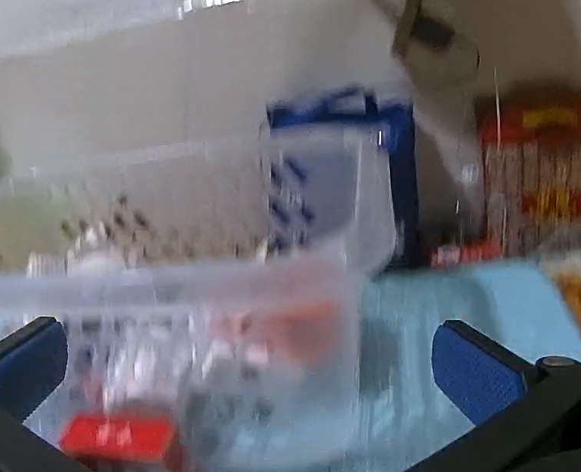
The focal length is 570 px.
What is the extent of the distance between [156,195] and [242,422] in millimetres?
193

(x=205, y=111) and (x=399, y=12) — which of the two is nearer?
(x=399, y=12)

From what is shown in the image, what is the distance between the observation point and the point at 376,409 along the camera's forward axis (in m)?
0.306

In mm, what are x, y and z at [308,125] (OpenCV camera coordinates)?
(31, -187, 963)

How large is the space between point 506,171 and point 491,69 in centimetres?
18.2

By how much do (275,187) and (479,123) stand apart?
2.382 ft

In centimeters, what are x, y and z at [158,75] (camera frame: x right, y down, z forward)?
(-25.5, -30.9, 106.5)

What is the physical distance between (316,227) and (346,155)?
56 mm

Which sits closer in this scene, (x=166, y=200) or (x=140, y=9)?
(x=166, y=200)

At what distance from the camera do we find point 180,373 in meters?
0.239

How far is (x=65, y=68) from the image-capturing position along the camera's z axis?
3.574 feet

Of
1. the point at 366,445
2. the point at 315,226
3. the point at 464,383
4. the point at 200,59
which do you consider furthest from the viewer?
the point at 200,59

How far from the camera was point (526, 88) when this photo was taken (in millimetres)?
949

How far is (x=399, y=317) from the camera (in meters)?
0.384

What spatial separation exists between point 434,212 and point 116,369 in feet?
3.003

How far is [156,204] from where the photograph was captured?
39.5cm

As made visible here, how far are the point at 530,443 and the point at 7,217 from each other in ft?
1.340

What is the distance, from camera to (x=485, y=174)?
98.3cm

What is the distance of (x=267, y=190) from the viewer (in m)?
0.380

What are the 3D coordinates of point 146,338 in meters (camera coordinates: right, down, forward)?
(-0.059, 0.043, 0.230)

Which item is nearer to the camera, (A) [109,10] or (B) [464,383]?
(B) [464,383]

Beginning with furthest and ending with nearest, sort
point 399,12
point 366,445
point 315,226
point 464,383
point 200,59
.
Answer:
point 200,59, point 399,12, point 315,226, point 366,445, point 464,383

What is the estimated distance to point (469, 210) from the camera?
3.496ft
